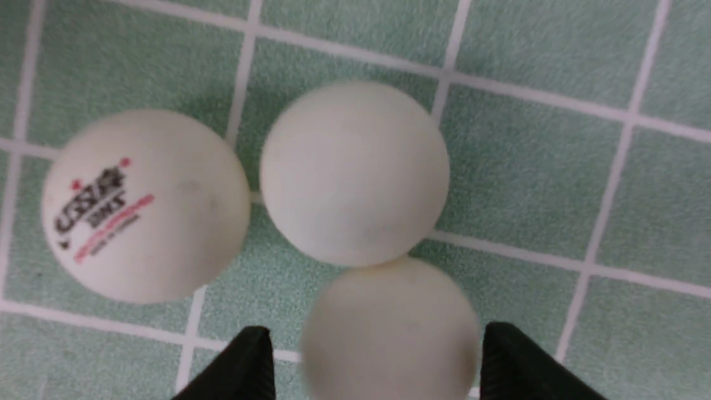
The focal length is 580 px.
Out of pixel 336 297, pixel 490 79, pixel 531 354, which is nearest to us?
pixel 531 354

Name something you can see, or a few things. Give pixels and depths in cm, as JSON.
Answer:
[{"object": "plain ball", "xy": [390, 347], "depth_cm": 11.0}]

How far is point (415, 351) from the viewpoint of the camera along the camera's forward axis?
0.360ft

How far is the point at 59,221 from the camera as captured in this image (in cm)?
10.6

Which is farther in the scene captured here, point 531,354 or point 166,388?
point 166,388

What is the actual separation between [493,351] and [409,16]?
81 mm

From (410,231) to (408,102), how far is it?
0.087ft

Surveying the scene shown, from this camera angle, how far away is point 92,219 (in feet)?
0.340

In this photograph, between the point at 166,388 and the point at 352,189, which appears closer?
the point at 352,189

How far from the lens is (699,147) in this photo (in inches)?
5.82

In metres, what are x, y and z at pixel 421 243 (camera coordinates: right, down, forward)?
(0.017, 0.011, 0.146)

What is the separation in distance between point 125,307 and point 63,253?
0.133 ft

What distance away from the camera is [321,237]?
11.3 centimetres

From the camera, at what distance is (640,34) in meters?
0.144

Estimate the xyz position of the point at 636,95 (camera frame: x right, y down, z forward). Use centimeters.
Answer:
(7.0, -2.6, 14.6)

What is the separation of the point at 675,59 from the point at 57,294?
0.164 m

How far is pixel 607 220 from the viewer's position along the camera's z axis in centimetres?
14.9

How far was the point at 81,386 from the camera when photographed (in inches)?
5.75
